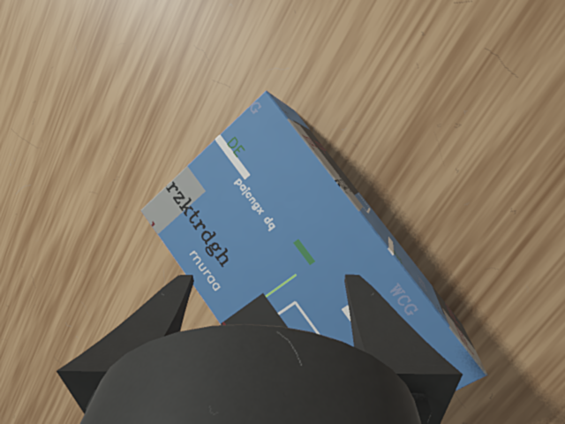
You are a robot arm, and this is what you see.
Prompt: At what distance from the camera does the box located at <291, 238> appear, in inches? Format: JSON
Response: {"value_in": 8.1}

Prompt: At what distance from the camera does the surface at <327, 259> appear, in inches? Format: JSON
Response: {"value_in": 7.9}

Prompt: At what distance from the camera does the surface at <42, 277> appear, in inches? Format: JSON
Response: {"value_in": 14.2}

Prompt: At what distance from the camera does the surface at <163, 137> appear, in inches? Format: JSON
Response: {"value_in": 11.9}

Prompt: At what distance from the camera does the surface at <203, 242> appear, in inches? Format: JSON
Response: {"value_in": 8.8}

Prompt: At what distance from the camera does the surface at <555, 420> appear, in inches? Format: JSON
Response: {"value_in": 9.2}

